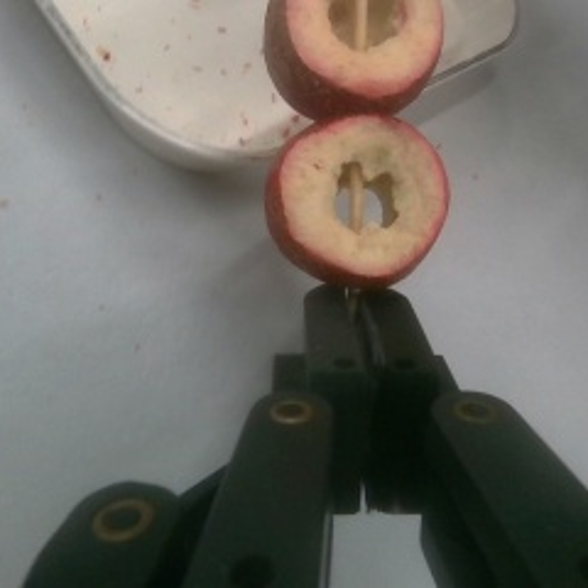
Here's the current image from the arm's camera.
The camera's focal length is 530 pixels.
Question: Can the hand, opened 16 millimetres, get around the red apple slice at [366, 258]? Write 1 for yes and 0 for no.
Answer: 0

